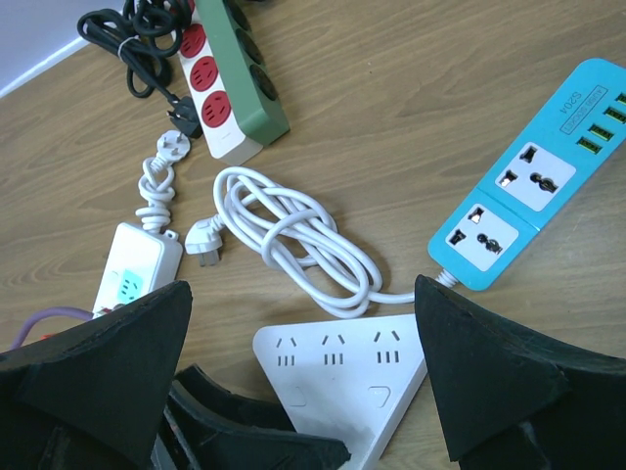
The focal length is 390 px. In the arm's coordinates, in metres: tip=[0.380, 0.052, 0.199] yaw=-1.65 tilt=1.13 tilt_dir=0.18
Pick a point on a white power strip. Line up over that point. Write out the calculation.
White power strip: at (346, 377)
Where the gripper would land: (415, 298)
Gap right in the picture ≈ -0.043 m
Gap up in the picture ≈ -0.056 m
Picture right, in the arm's axes = (cos(yaw), sin(yaw)) = (cos(-1.65), sin(-1.65)) = (-0.079, -0.997)
Picture up, in the arm's axes = (-sin(yaw), cos(yaw)) = (0.997, -0.079)
Move = gap right × picture right + gap up × picture up = -0.043 × (-0.079, -0.997) + (-0.056) × (0.997, -0.079) = (-0.052, 0.047) m
New position = tip + move = (0.380, 0.052) + (-0.052, 0.047) = (0.328, 0.099) m
Distance to move = √((-0.052)² + 0.047²) = 0.070 m
Already lined up (within 0.02 m)? 0.070 ≥ 0.02, so no
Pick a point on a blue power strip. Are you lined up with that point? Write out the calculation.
Blue power strip: at (577, 131)
Where the gripper would land: (415, 298)
Gap right in the picture ≈ 0.114 m
Gap up in the picture ≈ 0.095 m
Picture right, in the arm's axes = (cos(yaw), sin(yaw)) = (cos(-1.65), sin(-1.65)) = (-0.079, -0.997)
Picture up, in the arm's axes = (-sin(yaw), cos(yaw)) = (0.997, -0.079)
Move = gap right × picture right + gap up × picture up = 0.114 × (-0.079, -0.997) + 0.095 × (0.997, -0.079) = (0.086, -0.121) m
New position = tip + move = (0.380, 0.052) + (0.086, -0.121) = (0.466, -0.069) m
Distance to move = √(0.086² + (-0.121)²) = 0.148 m
Lined up (within 0.02 m)? 0.148 ≥ 0.02, so no
